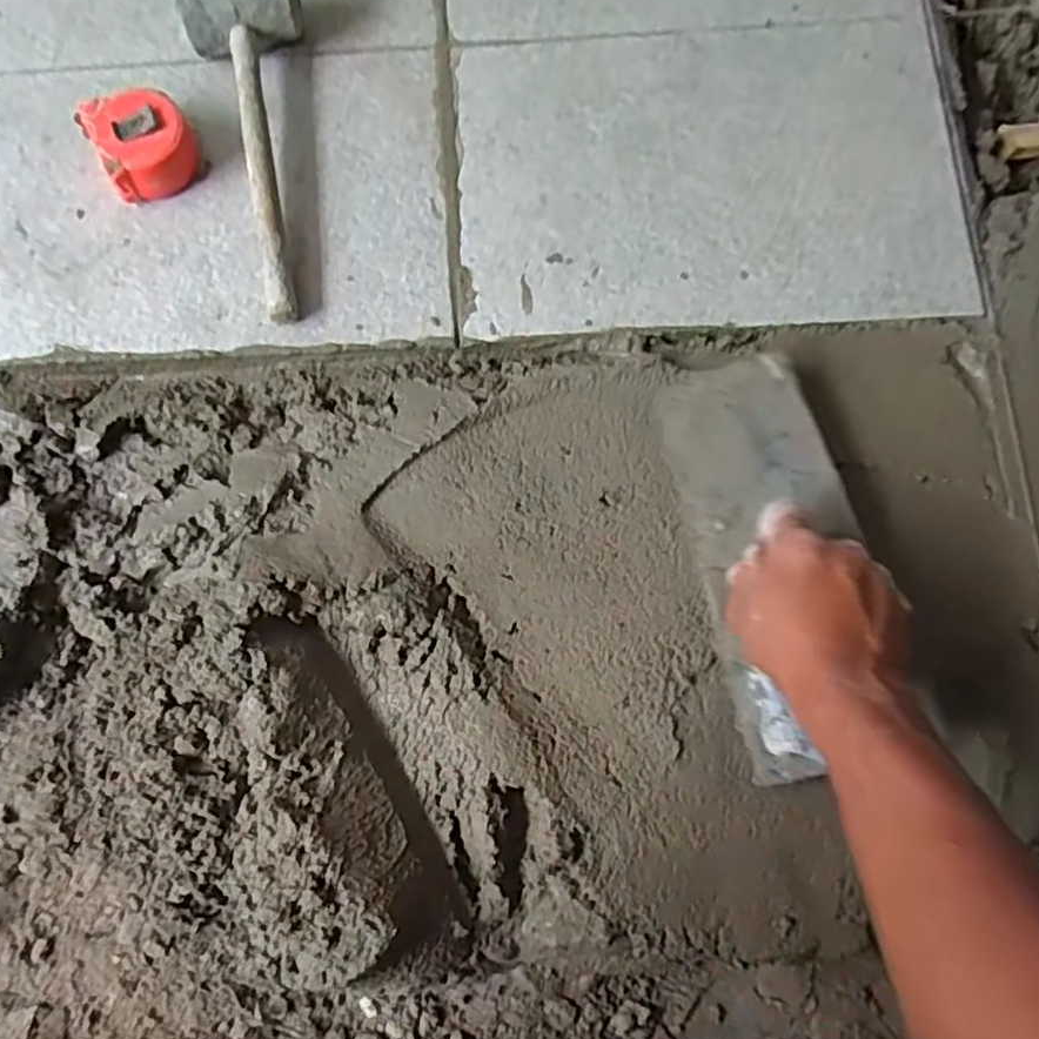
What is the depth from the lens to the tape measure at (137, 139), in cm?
58.1
